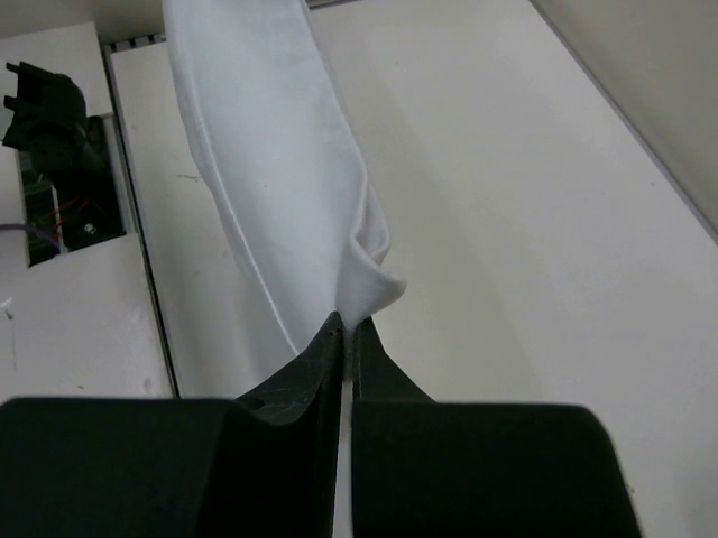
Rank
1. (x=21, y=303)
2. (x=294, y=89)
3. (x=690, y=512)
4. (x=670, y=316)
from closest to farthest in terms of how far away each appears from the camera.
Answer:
(x=294, y=89), (x=690, y=512), (x=21, y=303), (x=670, y=316)

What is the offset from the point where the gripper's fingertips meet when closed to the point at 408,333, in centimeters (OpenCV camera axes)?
(5.2, 6.0, 36.3)

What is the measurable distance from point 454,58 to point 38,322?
0.682 metres

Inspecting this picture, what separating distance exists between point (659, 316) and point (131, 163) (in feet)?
2.333

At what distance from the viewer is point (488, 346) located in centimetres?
51.1

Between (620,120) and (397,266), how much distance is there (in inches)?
17.16

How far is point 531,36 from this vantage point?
0.738 meters

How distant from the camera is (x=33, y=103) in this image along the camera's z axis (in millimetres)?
446

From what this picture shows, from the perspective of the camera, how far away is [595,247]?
0.575 m

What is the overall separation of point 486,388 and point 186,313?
1.157ft

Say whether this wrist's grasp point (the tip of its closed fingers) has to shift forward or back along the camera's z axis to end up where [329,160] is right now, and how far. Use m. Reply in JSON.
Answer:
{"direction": "forward", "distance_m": 0.049}

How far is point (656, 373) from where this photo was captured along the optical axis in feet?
1.673

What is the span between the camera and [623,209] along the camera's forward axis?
60.3cm

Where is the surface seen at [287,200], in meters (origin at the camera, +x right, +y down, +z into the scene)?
(-0.036, -0.029, 0.196)

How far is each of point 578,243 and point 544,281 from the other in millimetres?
78

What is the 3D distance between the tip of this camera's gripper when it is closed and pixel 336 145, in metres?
0.091

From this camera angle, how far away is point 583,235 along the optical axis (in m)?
0.581

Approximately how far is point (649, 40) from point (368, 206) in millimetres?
652

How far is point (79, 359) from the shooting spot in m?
0.477

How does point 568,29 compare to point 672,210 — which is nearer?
point 672,210

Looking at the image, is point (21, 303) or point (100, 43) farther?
point (100, 43)

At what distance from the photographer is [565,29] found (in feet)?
2.442

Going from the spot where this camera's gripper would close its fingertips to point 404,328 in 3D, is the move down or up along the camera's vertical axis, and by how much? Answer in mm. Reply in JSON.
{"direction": "down", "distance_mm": 55}

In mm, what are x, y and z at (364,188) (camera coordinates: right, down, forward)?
(-2, -32, 183)

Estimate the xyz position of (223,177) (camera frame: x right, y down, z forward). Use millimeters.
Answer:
(-70, -42, 211)

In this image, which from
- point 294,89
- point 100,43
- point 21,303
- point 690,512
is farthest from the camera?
point 100,43
